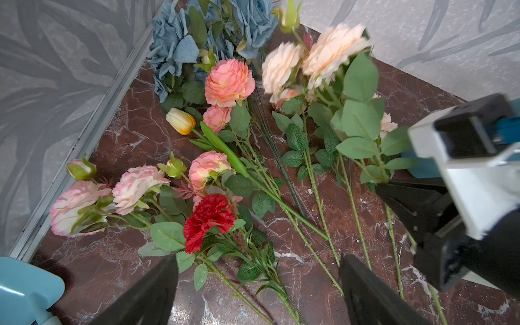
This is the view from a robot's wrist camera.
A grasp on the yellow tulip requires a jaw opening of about 3.1cm.
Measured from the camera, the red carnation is 20.6cm away.
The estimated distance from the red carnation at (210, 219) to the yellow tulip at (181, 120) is 15.9cm.
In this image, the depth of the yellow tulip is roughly 28.6cm.
